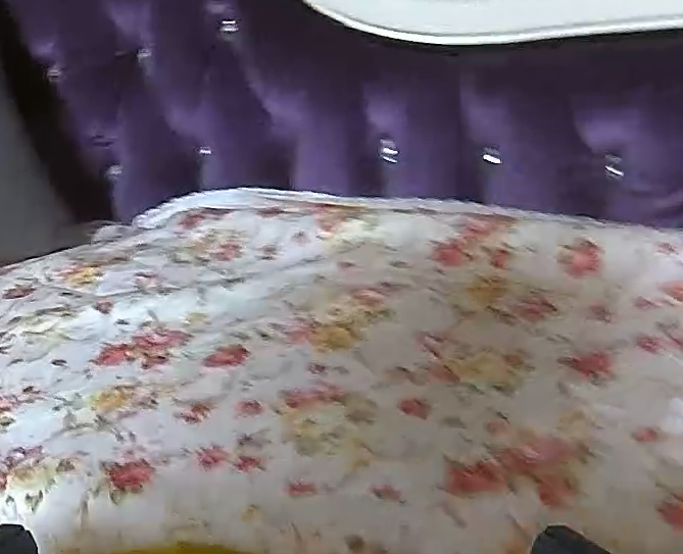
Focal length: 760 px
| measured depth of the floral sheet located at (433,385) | 36.2 centimetres. |
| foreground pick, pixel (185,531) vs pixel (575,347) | Pixel (185,531). |
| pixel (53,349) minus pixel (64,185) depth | -28.2 centimetres. |
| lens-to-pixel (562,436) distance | 31.6 centimetres. |
